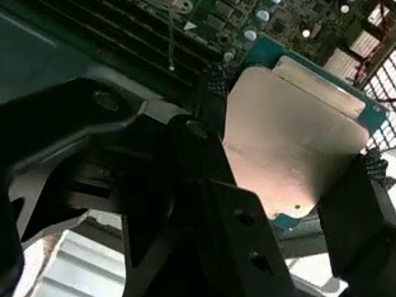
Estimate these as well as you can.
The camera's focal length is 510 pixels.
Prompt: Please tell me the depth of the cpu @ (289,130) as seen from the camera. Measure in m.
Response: 0.143

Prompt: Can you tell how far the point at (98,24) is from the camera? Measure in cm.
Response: 33.8

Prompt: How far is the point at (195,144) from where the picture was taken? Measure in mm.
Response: 105

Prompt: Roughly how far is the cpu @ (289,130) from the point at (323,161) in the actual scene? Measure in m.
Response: 0.014

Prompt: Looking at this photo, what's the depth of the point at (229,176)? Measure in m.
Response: 0.099

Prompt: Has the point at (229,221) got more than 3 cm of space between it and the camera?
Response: Yep

